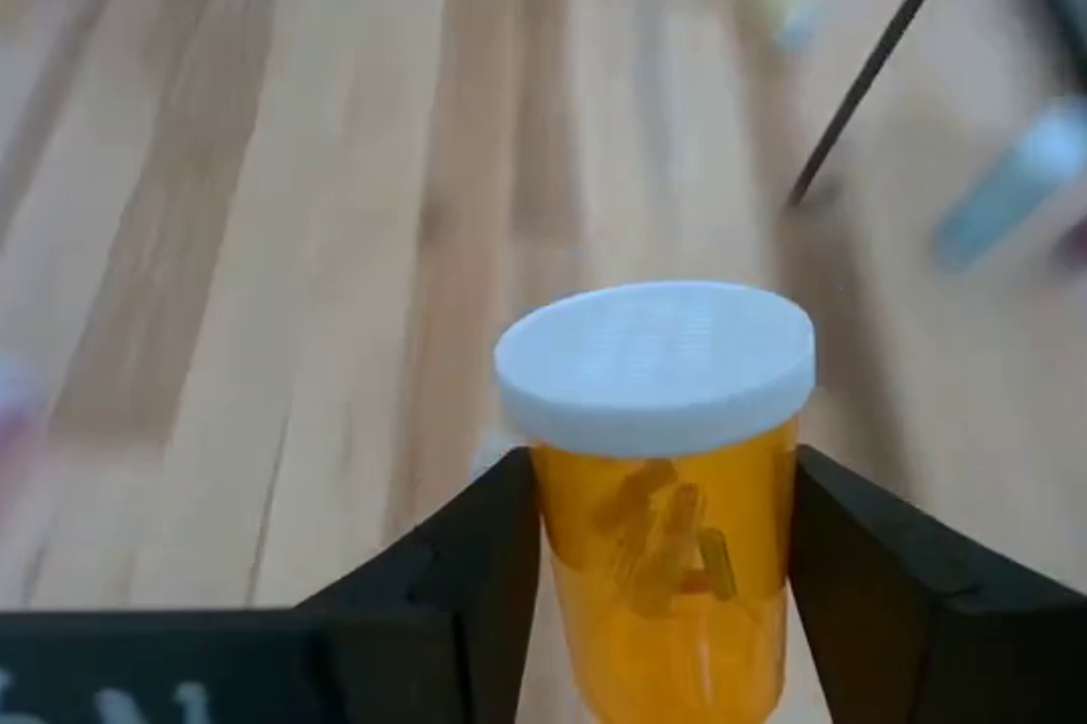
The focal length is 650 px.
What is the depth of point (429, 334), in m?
0.294
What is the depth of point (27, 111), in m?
0.318
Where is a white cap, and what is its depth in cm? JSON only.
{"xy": [659, 369], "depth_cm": 8.0}
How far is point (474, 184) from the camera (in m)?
0.333
